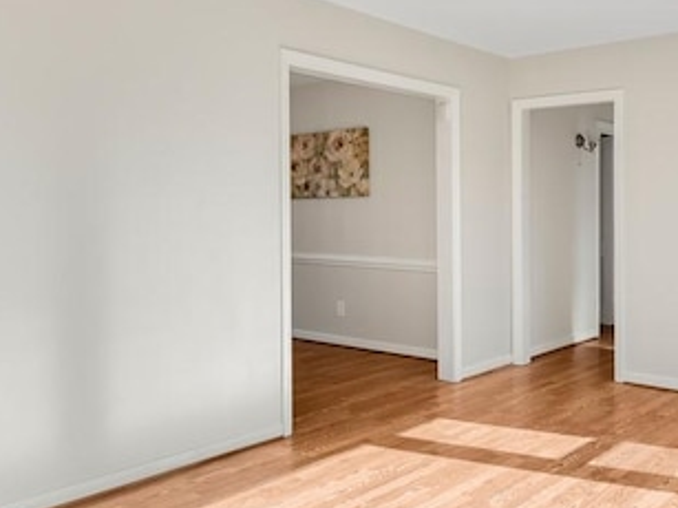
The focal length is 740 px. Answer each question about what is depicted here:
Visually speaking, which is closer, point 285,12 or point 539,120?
point 285,12

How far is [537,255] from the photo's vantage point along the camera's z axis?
19.4ft

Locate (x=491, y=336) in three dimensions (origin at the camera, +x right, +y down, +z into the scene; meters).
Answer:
(1.15, 0.62, 5.50)

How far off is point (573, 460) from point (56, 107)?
2776 mm

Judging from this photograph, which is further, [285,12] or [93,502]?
[285,12]

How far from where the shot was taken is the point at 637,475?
3.26 meters

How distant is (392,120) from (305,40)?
2093 millimetres

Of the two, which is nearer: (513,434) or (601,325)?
(513,434)

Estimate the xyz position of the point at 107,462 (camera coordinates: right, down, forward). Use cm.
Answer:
(-97, 88, 329)

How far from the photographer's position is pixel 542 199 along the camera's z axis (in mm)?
5959

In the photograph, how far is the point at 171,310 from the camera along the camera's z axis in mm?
3478

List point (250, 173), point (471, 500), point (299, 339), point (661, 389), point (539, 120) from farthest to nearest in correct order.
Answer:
point (299, 339) > point (539, 120) > point (661, 389) > point (250, 173) > point (471, 500)

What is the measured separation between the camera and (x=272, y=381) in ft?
13.0

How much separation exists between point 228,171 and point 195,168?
19 cm

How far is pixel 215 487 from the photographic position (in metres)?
3.32

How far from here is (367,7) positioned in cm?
424

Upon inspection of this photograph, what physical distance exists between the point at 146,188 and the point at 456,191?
2.43 meters

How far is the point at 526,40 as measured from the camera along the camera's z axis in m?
4.95

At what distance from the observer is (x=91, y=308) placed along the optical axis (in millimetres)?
3191

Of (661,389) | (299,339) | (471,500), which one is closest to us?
(471,500)

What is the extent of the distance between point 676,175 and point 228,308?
303 centimetres

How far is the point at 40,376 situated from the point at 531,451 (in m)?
2.25

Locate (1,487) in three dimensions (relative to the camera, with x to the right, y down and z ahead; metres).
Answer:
(-1.26, 0.87, 2.97)
